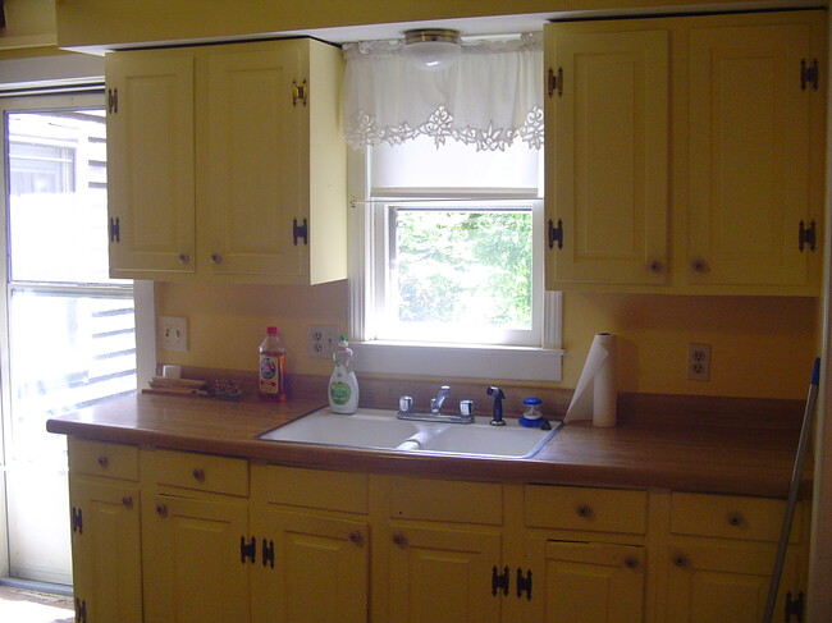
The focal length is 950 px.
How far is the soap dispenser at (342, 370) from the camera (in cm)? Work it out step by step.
Edges: (343, 336), (343, 414)
Physical size: about 25.2 cm
Size in the image = 414 - 336 = 78 px
Distance from the camera = focal length * physical size / size in the image = 950 * 25.2 / 78 = 306.9 cm
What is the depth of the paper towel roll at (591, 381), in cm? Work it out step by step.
Edges: (604, 332), (594, 425)
Physical size: about 27.8 cm
Size in the image = sqrt((604 - 594)^2 + (425 - 332)^2) = 94 px
Distance from the camera = focal length * physical size / size in the image = 950 * 27.8 / 94 = 281.0 cm
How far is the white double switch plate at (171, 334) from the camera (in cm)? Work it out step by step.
Edges: (173, 316), (173, 351)
Physical size: about 12.9 cm
Size in the image = 351 - 316 = 35 px
Distance from the camera = focal length * physical size / size in the image = 950 * 12.9 / 35 = 350.1 cm
